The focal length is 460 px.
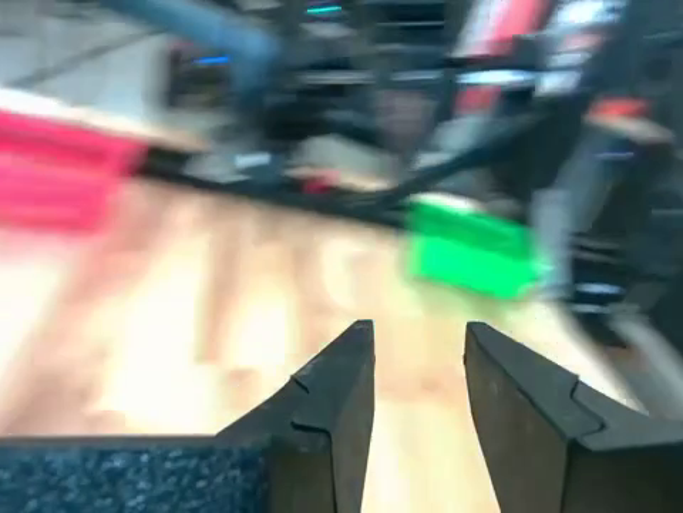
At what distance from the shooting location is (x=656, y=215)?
719mm

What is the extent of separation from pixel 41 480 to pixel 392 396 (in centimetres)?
32.9

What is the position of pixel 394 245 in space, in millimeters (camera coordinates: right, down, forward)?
(68, -13, 574)

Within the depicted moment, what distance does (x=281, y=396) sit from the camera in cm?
6.9

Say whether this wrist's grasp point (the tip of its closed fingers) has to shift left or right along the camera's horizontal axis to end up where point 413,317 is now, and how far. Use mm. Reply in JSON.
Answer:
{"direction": "right", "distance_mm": 52}

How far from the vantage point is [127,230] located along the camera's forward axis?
442 millimetres

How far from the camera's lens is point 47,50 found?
328.0 cm

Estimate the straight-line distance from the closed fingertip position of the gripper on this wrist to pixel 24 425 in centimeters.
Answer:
25.1

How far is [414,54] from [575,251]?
0.494 meters

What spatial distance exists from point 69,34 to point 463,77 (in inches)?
167.17

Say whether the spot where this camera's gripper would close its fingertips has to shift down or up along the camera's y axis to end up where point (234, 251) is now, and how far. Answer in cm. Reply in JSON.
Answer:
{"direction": "up", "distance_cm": 2.5}

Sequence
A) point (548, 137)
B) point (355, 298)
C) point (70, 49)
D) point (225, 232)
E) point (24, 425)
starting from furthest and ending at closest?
point (70, 49) > point (548, 137) > point (225, 232) > point (355, 298) > point (24, 425)

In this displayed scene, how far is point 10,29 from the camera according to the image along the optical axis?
3422mm

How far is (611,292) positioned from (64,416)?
2.415ft

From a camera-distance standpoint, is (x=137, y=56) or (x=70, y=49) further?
(x=137, y=56)

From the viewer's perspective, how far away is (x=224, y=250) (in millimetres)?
458

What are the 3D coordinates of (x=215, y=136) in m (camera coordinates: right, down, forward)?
(-0.174, -0.167, 0.659)

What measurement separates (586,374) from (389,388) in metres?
0.229

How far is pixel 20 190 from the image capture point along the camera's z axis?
1.269 ft

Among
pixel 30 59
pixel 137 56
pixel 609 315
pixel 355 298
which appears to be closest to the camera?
pixel 355 298

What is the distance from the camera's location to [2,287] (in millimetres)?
341

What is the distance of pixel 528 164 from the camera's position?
1.983 ft

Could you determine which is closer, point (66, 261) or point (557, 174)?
point (66, 261)

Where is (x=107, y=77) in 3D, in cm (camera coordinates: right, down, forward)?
(-154.0, -118.1, 317.7)

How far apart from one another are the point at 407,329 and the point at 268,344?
0.444 feet

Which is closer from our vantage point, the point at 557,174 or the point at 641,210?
the point at 557,174

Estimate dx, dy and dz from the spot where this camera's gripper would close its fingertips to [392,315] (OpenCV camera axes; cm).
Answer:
(3.0, 3.7, 33.4)
